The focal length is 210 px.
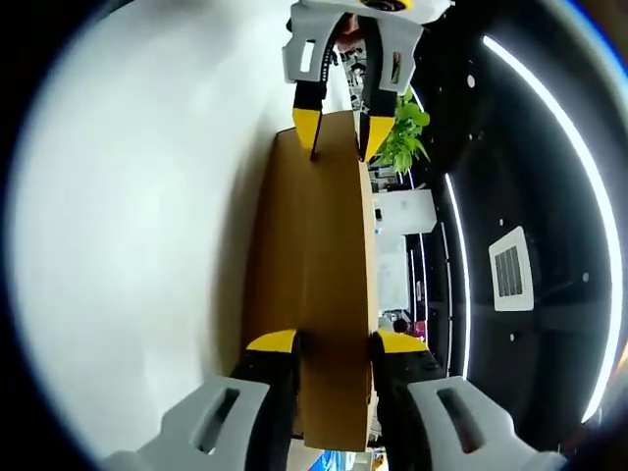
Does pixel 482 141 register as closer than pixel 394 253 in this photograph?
No

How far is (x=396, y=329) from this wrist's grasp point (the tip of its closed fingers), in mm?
2990

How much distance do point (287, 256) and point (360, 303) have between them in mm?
60

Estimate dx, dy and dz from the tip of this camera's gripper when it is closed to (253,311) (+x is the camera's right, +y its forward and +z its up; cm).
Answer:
(-6.7, 1.1, 0.2)

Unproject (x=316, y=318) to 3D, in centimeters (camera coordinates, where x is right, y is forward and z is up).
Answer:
(-0.7, 11.6, -4.7)

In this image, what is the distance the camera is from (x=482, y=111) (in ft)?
6.638

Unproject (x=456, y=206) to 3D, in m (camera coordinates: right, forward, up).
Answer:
(2.605, 3.609, 0.671)

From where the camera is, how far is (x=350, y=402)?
0.290ft

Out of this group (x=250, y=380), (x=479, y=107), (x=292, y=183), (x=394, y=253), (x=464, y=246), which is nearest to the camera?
(x=250, y=380)

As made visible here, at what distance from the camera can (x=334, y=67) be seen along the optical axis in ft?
2.409

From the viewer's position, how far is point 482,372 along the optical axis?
2.281m

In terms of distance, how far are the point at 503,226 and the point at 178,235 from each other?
3277mm

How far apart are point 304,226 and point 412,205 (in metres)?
5.136

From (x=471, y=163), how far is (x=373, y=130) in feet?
12.434

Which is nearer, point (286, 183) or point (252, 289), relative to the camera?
point (252, 289)

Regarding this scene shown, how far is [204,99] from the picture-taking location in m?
0.114

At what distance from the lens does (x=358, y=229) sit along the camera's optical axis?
129 millimetres

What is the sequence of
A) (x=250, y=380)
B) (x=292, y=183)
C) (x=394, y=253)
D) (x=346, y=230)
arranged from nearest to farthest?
(x=250, y=380)
(x=346, y=230)
(x=292, y=183)
(x=394, y=253)

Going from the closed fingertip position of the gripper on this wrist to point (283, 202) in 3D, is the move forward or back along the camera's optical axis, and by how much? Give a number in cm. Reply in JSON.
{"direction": "forward", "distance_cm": 3.6}

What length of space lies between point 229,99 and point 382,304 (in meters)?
1.171

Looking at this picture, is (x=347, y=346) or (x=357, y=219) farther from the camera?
(x=357, y=219)

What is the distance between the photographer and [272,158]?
210 mm

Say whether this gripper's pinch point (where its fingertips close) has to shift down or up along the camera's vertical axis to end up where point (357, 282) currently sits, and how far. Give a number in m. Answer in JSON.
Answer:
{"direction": "up", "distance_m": 0.031}

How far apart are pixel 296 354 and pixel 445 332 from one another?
18.762 feet

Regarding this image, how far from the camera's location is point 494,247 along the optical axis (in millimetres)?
2282

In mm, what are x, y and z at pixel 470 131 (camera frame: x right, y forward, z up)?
(2402, 2547, 1826)

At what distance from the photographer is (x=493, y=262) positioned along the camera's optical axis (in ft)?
7.559
